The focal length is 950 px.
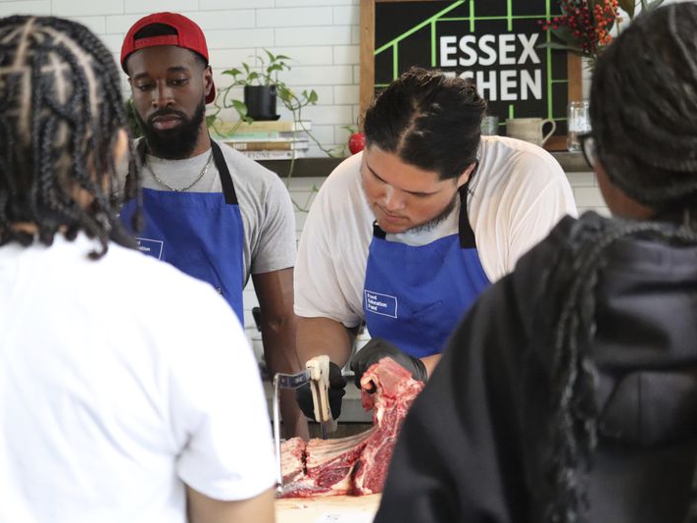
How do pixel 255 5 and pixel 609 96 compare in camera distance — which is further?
pixel 255 5

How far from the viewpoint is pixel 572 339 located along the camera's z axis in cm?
90

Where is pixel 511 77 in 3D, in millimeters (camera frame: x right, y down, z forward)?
(697, -789, 4056)

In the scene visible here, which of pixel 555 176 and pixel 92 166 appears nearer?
pixel 92 166

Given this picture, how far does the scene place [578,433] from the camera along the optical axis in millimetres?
932

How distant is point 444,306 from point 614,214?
4.48 ft

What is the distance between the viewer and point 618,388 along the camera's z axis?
91 centimetres

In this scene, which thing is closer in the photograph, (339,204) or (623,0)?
(339,204)

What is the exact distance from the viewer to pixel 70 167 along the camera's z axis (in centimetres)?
107

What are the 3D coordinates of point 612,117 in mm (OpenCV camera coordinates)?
(281, -153, 1008)

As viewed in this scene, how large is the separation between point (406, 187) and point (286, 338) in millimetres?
1077

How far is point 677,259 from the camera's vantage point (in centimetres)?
90

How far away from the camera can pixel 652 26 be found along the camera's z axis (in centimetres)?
103

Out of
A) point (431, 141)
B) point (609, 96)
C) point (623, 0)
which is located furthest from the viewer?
point (623, 0)

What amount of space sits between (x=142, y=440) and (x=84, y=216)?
0.86 ft

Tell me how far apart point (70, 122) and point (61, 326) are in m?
0.23

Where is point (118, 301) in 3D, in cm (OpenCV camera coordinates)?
(-25, 4, 103)

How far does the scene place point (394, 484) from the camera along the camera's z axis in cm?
102

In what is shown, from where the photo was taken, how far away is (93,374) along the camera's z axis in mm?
1022

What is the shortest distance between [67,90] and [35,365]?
1.00 feet

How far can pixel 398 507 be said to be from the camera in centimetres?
102

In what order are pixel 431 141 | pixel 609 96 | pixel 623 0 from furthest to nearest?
pixel 623 0 > pixel 431 141 > pixel 609 96

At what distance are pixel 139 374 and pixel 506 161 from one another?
156 centimetres
